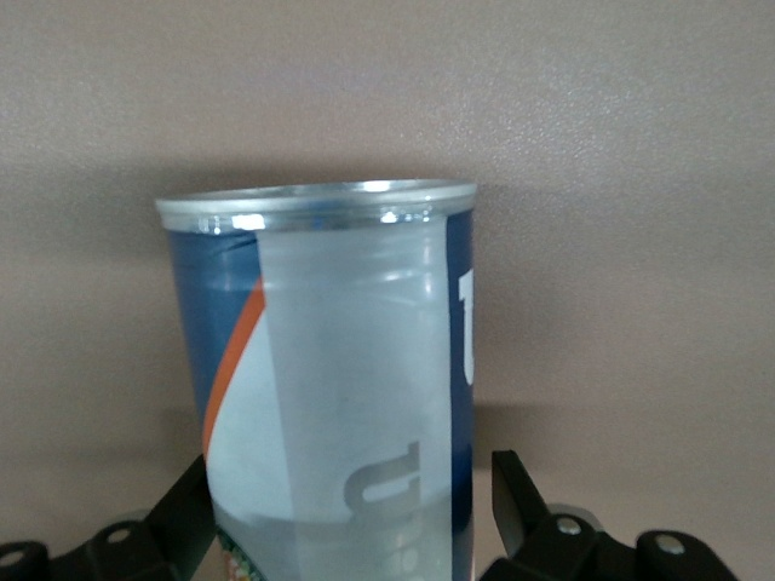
up or down, gripper frame, gripper line to the can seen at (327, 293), how far
Answer in centimeters. Reply in plain English.

The vertical component of the can's offset from the gripper axis, in the wrist image, is 6.7 cm up.

Sideways adjustment for the can, in centimeters? Reply in plain English.

Laterally, the can lies away from the gripper tips by 0.2 cm to the left.

